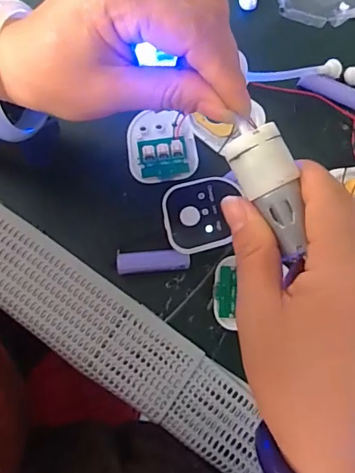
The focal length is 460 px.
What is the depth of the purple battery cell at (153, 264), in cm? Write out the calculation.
Endpoints: (116, 264), (190, 259)
Real span ≈ 5.2 cm
Span in the image = √((190 - 116)² + (264 - 259)²) = 74 px
Depth = focal length × real span / span in the image = 460 × 5.2 / 74 = 32.3 cm
